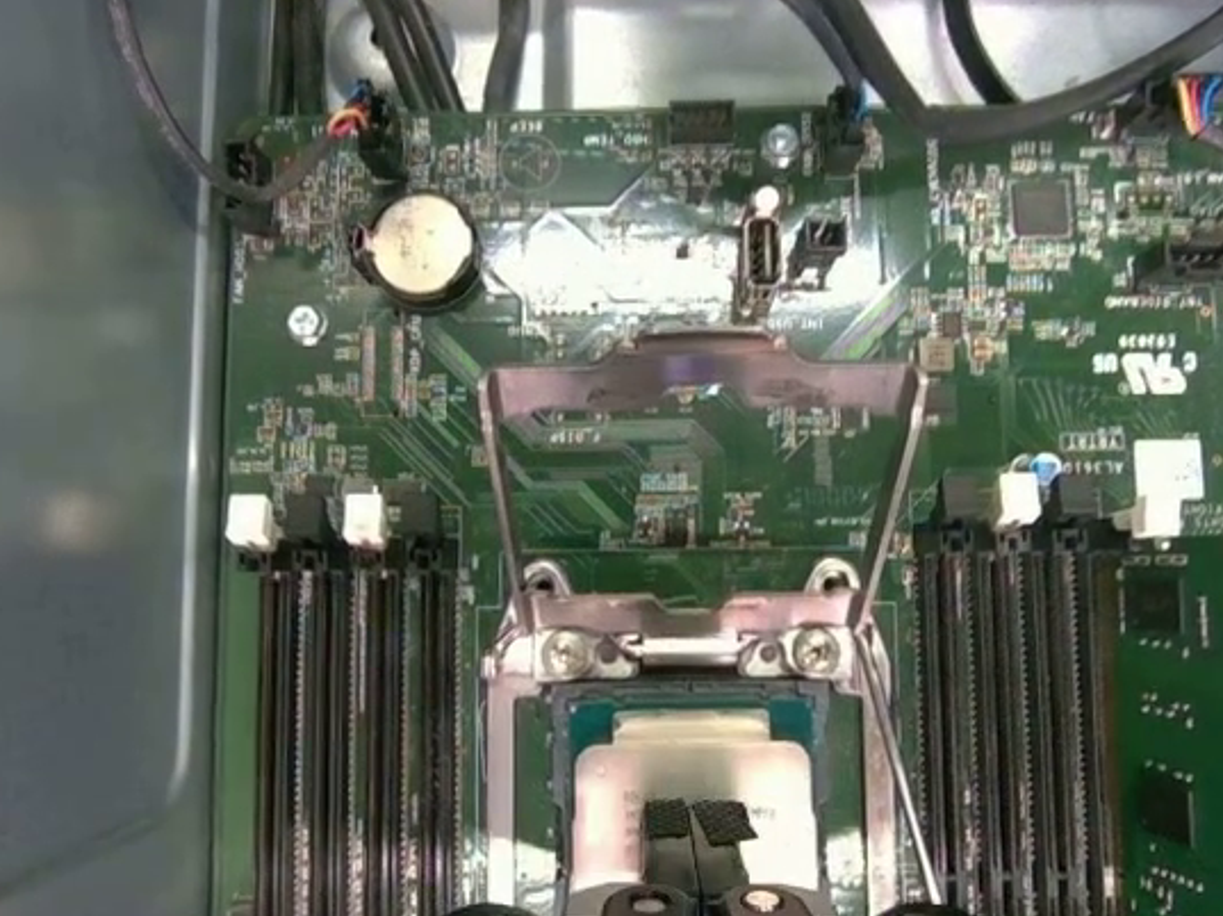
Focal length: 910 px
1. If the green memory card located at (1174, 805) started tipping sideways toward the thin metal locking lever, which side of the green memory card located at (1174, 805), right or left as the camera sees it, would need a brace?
left
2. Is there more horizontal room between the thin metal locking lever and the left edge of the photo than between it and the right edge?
yes
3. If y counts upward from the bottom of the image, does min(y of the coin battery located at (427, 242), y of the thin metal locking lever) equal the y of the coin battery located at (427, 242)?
no
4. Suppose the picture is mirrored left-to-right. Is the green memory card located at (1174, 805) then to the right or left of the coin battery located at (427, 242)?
left
